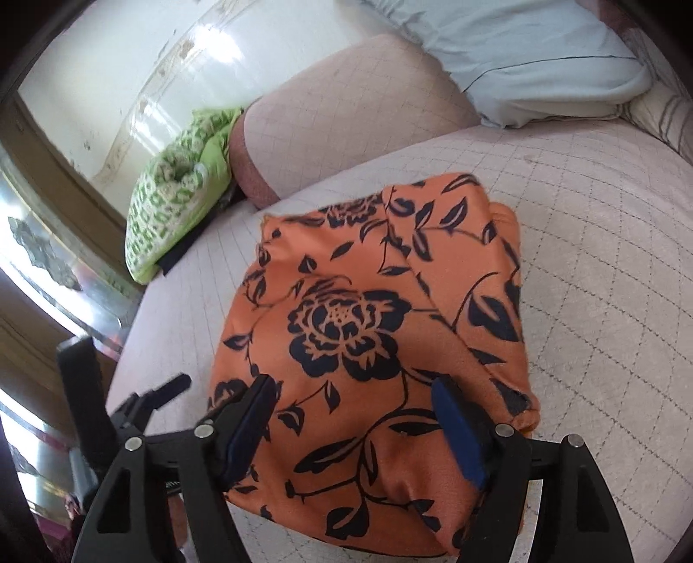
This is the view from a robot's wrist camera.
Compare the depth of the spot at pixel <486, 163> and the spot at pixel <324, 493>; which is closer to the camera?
The spot at pixel <324, 493>.
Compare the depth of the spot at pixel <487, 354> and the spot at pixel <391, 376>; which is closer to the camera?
The spot at pixel <487, 354>.
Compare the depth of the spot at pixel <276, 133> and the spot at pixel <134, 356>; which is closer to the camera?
The spot at pixel <276, 133>.
